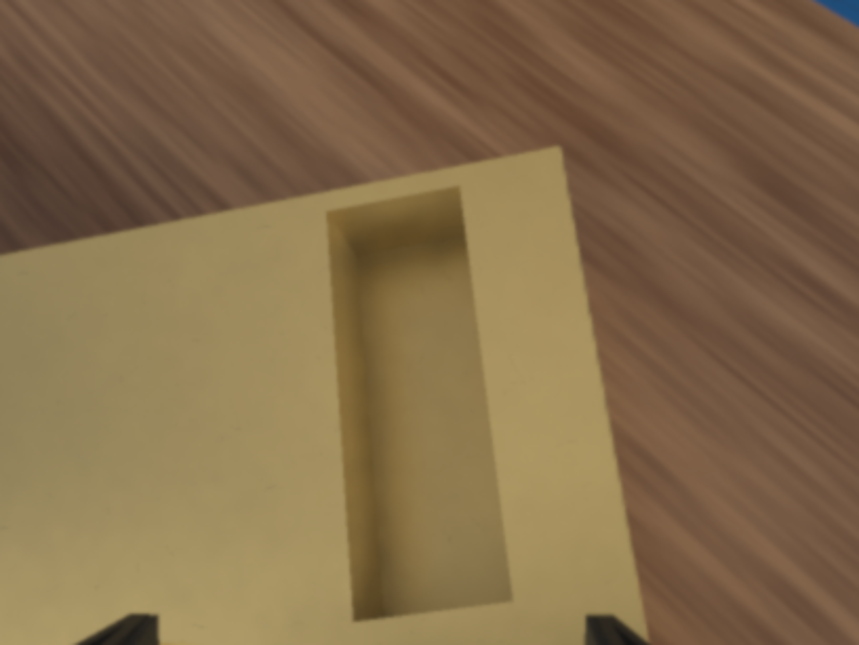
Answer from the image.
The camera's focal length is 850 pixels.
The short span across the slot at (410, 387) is 3.0 cm.
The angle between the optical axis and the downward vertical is 24 degrees.
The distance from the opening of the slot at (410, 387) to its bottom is 2.3 cm.
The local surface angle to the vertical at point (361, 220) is 0 degrees.
